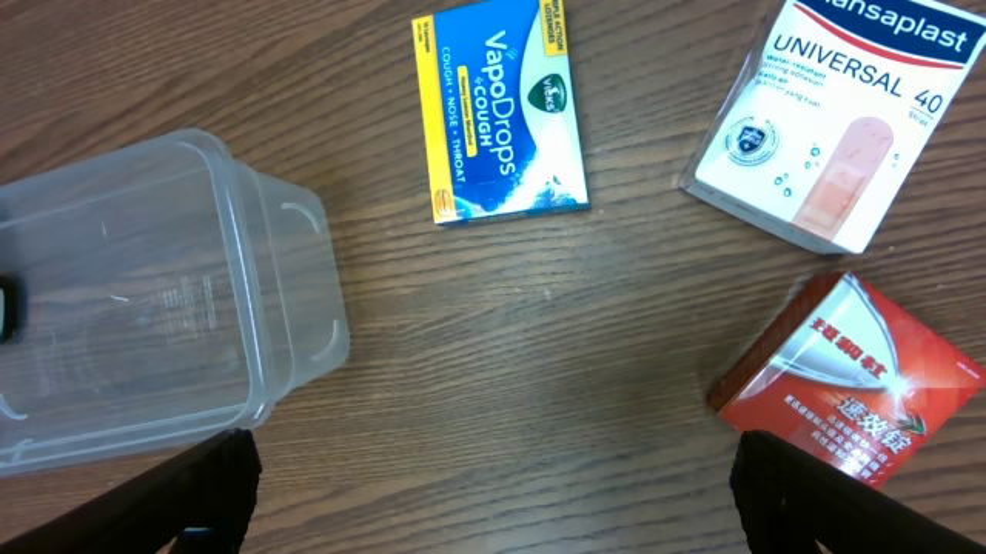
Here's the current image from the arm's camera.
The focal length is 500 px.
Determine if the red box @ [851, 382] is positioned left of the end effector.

no

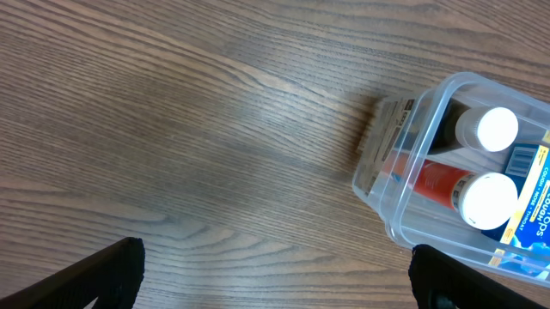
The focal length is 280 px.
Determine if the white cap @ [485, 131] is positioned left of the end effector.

no

